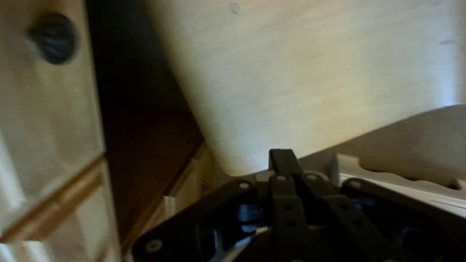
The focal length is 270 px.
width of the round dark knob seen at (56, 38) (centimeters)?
2.7cm
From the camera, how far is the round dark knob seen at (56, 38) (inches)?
6.3in
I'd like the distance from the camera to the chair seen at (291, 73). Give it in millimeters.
398mm
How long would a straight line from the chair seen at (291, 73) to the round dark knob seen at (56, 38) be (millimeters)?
306mm
